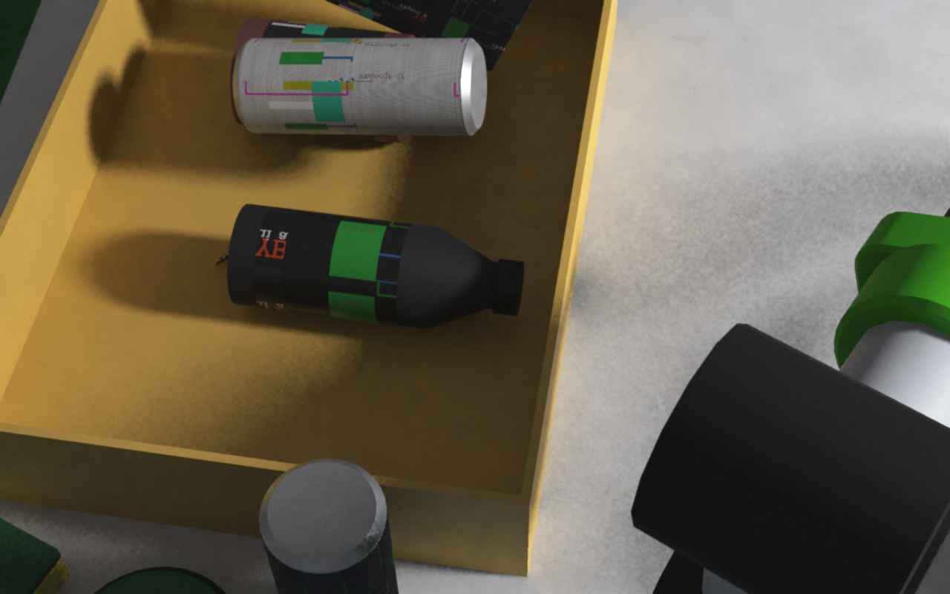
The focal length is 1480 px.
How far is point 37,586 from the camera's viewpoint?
71.2cm

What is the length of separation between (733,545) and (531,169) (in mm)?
499

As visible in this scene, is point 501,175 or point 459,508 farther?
point 501,175

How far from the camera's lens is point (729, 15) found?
967 millimetres

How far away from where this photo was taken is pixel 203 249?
856 millimetres

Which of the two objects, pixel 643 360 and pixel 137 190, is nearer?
pixel 643 360

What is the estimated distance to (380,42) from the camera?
0.806 m

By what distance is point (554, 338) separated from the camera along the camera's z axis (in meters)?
0.728

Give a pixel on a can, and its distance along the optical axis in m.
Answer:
(361,86), 0.796 m

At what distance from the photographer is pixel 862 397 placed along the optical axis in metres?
0.417

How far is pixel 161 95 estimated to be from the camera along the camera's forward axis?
92.9 cm

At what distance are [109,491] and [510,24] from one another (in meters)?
0.349

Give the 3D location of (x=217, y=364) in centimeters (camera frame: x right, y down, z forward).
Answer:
(-14.1, 3.7, 80.9)

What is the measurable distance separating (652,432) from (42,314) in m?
0.346

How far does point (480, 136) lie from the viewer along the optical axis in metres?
0.905

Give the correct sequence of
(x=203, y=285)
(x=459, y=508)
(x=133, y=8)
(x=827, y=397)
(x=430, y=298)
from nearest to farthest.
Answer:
1. (x=827, y=397)
2. (x=459, y=508)
3. (x=430, y=298)
4. (x=203, y=285)
5. (x=133, y=8)

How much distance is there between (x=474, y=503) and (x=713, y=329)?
20.8 cm

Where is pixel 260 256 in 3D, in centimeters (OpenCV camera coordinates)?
(-11.5, -2.2, 78.8)
